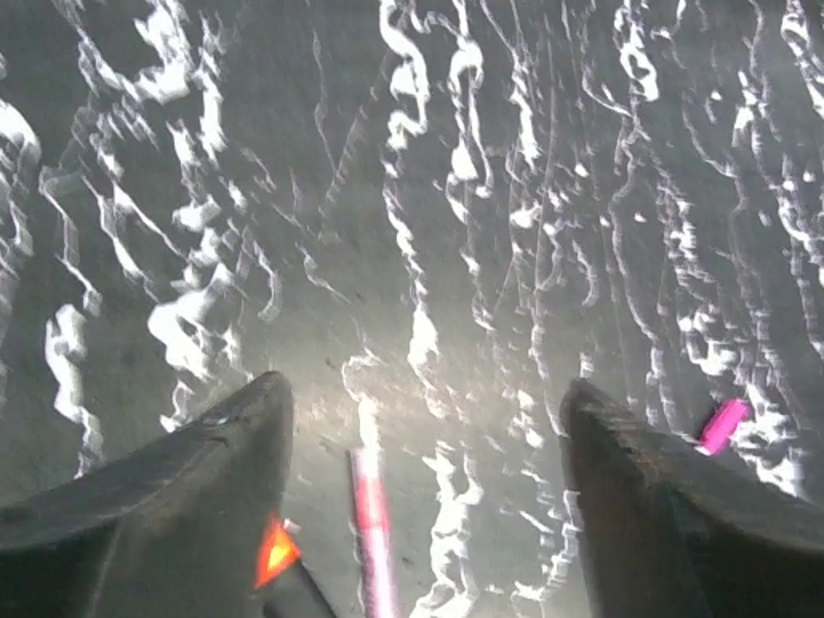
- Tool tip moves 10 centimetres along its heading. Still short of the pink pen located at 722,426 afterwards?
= Yes.
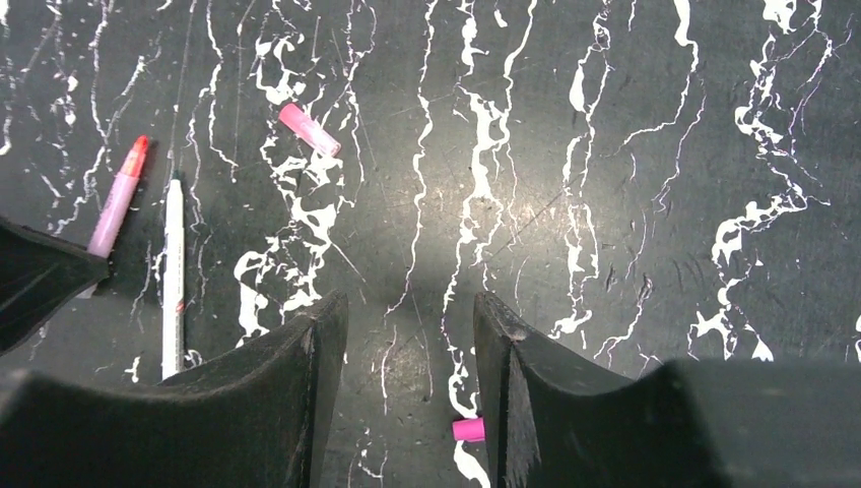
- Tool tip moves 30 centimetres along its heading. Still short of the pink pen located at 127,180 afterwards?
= No.
